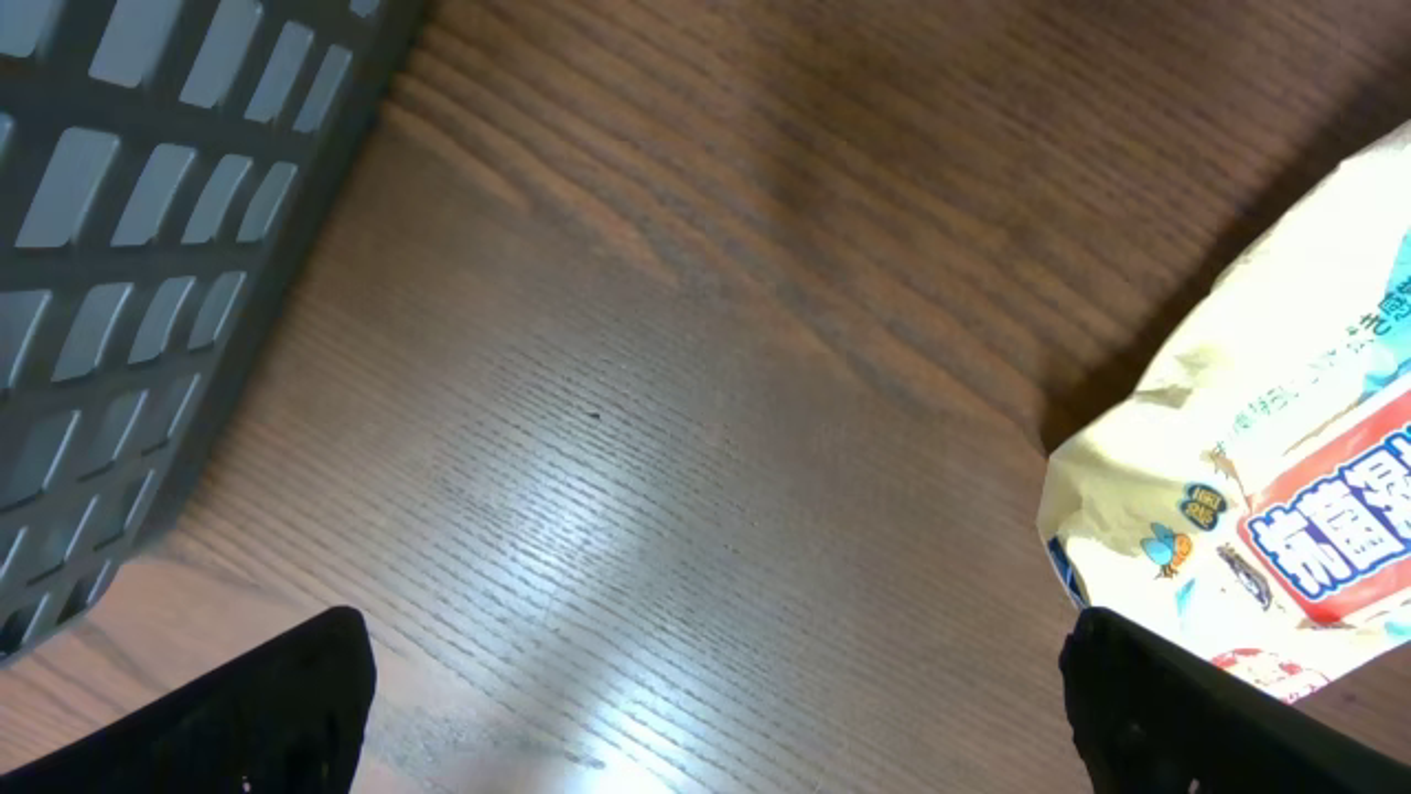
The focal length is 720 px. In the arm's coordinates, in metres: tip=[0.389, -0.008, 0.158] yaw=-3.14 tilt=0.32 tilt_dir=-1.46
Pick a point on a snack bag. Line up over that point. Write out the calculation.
Snack bag: pixel (1226, 503)
Spot straight below the gripper: (724, 429)
Offset right in the image ≈ 0.154 m
Offset up in the image ≈ -0.014 m
Image right, in the arm's axes = (cos(yaw), sin(yaw)) = (cos(-3.14), sin(-3.14)) = (-1.000, -0.002)
Image up, in the arm's axes = (-sin(yaw), cos(yaw)) = (0.002, -1.000)
Move = offset right × image right + offset up × image up = 0.154 × (-1.000, -0.002) + (-0.014) × (0.002, -1.000) = (-0.154, 0.014) m
Target = tip + move = (0.389, -0.008) + (-0.154, 0.014) = (0.235, 0.006) m
Distance to move = √((-0.154)² + 0.014²) = 0.155 m
Lined up already (within 0.02 m)? 0.155 ≥ 0.02, so no
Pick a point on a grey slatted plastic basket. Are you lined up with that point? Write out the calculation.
Grey slatted plastic basket: pixel (188, 106)
Spot straight below the gripper: (724, 429)
Offset right in the image ≈ -0.116 m
Offset up in the image ≈ 0.086 m
Image right, in the arm's axes = (cos(yaw), sin(yaw)) = (cos(-3.14), sin(-3.14)) = (-1.000, -0.002)
Image up, in the arm's axes = (-sin(yaw), cos(yaw)) = (0.002, -1.000)
Move = offset right × image right + offset up × image up = -0.116 × (-1.000, -0.002) + 0.086 × (0.002, -1.000) = (0.116, -0.086) m
Target = tip + move = (0.389, -0.008) + (0.116, -0.086) = (0.505, -0.094) m
Distance to move = √(0.116² + (-0.086)²) = 0.144 m
Lined up (within 0.02 m)? 0.144 ≥ 0.02, so no
